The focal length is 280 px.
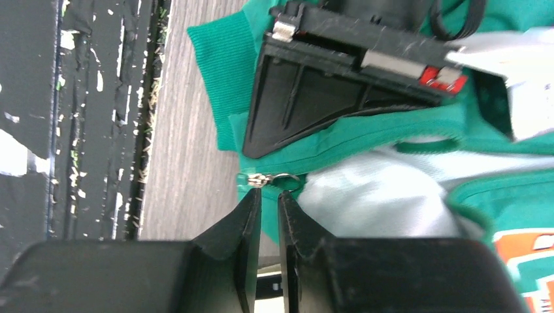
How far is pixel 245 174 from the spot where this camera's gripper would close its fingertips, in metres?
0.05

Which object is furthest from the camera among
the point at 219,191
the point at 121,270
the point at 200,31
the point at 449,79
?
the point at 219,191

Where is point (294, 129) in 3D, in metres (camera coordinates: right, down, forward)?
(0.013, -0.019, 0.178)

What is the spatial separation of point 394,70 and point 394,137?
0.03 meters

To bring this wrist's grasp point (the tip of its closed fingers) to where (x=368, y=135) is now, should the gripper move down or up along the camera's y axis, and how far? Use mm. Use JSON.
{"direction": "up", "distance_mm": 30}

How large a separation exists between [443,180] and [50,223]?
29.7cm

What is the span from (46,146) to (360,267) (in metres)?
0.25

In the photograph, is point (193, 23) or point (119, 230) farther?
point (119, 230)

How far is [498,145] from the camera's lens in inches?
7.56

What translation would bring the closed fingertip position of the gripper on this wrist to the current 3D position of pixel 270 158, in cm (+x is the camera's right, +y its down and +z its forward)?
(0.1, -1.9, 4.0)

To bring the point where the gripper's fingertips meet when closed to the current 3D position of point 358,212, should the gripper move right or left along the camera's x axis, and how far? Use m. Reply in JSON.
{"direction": "right", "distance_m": 0.051}

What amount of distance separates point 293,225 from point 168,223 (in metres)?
0.17

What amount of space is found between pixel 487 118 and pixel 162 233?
244mm

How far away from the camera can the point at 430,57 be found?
0.413 ft

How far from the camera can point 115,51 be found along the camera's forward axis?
200mm

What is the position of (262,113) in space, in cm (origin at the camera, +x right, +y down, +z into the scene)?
(-0.7, -2.8, 17.5)

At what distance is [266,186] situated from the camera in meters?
0.19

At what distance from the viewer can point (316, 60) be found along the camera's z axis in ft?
0.47

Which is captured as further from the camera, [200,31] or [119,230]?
[119,230]

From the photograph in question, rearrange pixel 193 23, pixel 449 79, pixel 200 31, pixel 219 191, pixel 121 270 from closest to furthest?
pixel 121 270 → pixel 449 79 → pixel 200 31 → pixel 193 23 → pixel 219 191

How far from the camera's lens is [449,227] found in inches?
6.20

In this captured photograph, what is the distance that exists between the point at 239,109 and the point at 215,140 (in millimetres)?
38

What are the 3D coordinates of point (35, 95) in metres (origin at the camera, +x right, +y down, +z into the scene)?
(-0.171, -0.046, 0.201)

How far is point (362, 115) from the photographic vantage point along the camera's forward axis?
15.8cm

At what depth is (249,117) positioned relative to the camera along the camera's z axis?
17.6cm

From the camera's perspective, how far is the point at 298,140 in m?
0.18

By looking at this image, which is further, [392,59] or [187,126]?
[187,126]
